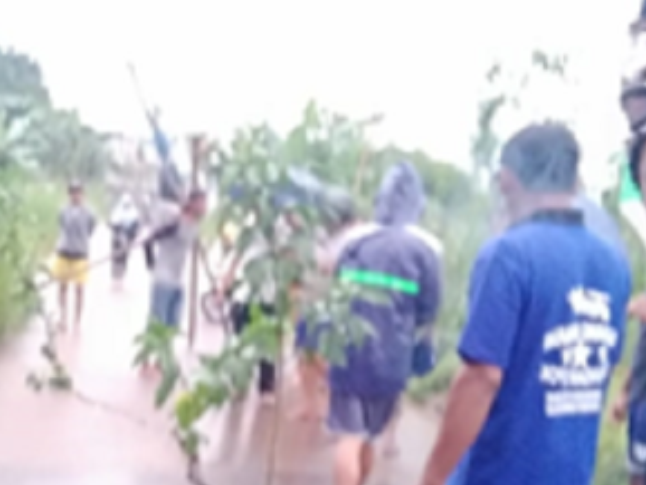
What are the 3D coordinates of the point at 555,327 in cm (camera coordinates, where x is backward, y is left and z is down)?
(-321, -57, 21)

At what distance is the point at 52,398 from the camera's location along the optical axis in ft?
25.4

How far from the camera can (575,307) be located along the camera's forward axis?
127 inches

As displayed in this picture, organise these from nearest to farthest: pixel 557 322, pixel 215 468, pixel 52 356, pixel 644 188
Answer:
pixel 644 188 < pixel 557 322 < pixel 215 468 < pixel 52 356

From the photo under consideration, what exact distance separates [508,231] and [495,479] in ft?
2.03

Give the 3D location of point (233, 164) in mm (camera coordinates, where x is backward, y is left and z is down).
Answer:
(-4902, 340, -295)

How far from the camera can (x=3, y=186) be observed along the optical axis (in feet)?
36.5

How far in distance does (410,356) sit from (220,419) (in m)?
2.70

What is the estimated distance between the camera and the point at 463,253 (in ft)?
37.1

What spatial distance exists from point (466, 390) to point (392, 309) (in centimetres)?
240

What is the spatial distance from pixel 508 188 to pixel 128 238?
563 inches

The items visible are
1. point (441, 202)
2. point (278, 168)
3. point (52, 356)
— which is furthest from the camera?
point (441, 202)

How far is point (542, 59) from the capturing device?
10.4 meters

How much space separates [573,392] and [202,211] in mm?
6008

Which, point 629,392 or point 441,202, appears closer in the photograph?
point 629,392

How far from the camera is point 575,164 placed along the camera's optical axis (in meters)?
3.35

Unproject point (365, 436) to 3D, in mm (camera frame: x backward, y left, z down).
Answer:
(-5482, -182, 831)

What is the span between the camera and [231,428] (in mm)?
7740

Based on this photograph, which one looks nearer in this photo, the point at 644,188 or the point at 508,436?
the point at 644,188

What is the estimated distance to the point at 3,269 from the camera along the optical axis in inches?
370

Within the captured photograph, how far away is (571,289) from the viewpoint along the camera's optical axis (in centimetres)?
322

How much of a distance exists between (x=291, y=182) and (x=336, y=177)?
2.52 meters

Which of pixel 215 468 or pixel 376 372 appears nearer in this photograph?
pixel 376 372
